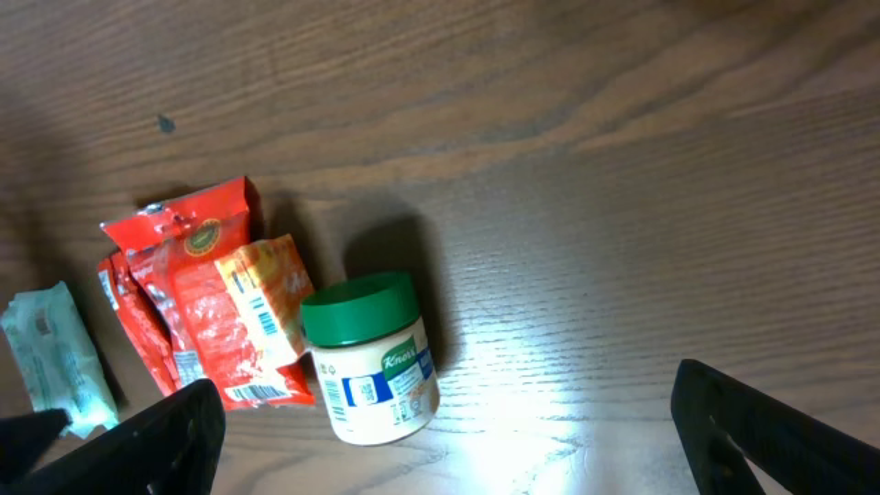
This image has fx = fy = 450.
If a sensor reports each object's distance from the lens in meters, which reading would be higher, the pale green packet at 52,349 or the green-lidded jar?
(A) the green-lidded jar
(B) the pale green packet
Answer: (B) the pale green packet
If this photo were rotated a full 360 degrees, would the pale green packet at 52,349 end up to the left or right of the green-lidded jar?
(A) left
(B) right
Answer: (A) left
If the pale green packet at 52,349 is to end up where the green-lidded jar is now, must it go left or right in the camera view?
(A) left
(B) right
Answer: (B) right
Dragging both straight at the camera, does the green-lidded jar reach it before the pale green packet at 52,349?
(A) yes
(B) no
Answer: (A) yes
